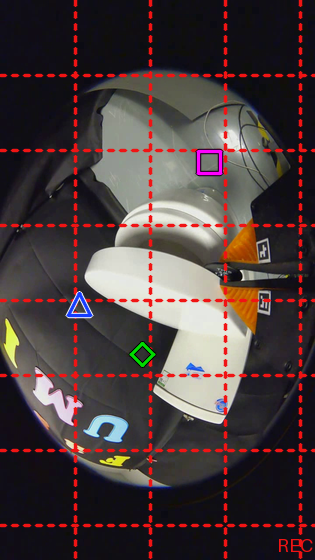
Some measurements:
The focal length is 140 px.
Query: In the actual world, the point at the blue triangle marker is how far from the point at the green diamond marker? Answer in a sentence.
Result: The estimated distance from the point at the green diamond marker to the point at the blue triangle marker is 49.6 cm.
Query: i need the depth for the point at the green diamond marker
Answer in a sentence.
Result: As far as I can tell, the point at the green diamond marker is 73.7 cm from the camera.
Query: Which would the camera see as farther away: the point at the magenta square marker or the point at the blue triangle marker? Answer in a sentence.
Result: As for the point at the magenta square marker and the point at the blue triangle marker, the farther away is the point at the blue triangle marker.
